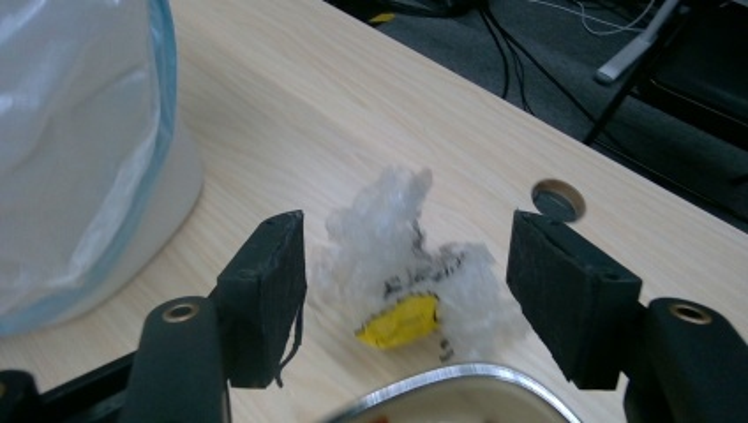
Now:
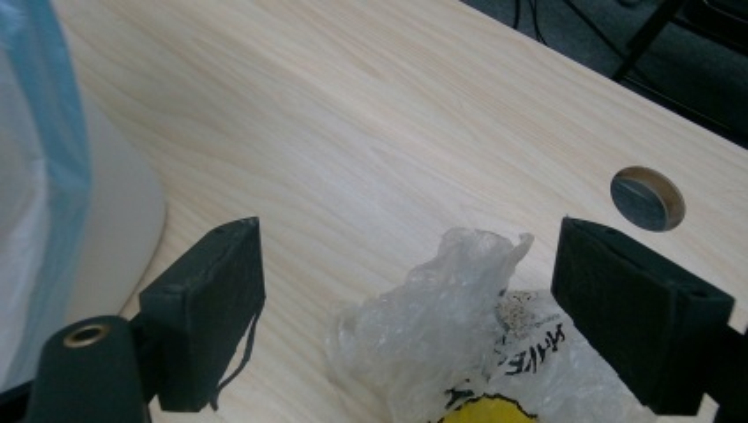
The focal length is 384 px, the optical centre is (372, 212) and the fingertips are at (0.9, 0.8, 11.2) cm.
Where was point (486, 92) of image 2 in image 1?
[445, 123]
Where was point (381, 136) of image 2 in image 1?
[364, 146]
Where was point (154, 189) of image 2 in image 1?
[197, 166]
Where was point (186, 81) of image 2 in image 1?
[225, 102]
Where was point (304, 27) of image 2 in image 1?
[314, 70]
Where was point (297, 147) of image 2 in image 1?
[301, 149]
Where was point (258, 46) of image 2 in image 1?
[279, 81]
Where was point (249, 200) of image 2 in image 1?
[262, 181]
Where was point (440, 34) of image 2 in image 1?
[415, 82]
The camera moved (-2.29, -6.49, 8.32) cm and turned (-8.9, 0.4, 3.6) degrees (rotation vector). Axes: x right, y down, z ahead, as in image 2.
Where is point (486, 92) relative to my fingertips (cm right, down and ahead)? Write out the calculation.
Same point in image 1: (445, 123)
Lens distortion: small
Without the rotation = (445, 123) rotated by (8.9, -0.4, -3.6) degrees = (438, 53)
Shift in x = 438 - 486 = -48 px
Pixels from centre = 438 - 372 = 66 px
Depth = (focal length * move right - pixels from centre * move ahead) / shift = (384 * (-2.29) - 66 * 8.32) / (-48) = (-879.36 - 549.12) / (-48) = -1428.48 / (-48) = 29.8 cm
Right of the camera = (x - centre x) * depth / focal length = (486 - 372) * 29.8 / 384 = 8.8 cm
Down from the camera = (y - centre y) * depth / focal length = (92 - 212) * 29.8 / 384 = -9.3 cm
From the fingertips = (right, down, depth) - fingertips = (8.8, -9.3, 29.8) - (0.9, 0.8, 11.2) = (7.9, -10.1, 18.6) cm
Would closing now pinch that exact spot? no
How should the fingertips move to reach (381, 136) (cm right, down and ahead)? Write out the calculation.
Same point in image 1: (364, 146)
Lens distortion: small
Without the rotation = (364, 146) rotated by (8.9, -0.4, -3.6) degrees = (355, 83)
Shift in y = 83 - 136 = -53 px
Pixels from centre = 83 - 212 = -129 px
Depth = (focal length * move down - pixels from centre * move ahead) / shift = (384 * (-6.49) - (-129) * 8.32) / (-53) = (-2492.16 - (-1073.28)) / (-53) = -1418.88 / (-53) = 26.8 cm
Right of the camera = (x - centre x) * depth / focal length = (381 - 372) * 26.8 / 384 = 0.6 cm
Down from the camera = (y - centre y) * depth / focal length = (136 - 212) * 26.8 / 384 = -5.3 cm
From the fingertips = (right, down, depth) - fingertips = (0.6, -5.3, 26.8) - (0.9, 0.8, 11.2) = (-0.3, -6.1, 15.6) cm
Would closing now pinch that exact spot? no
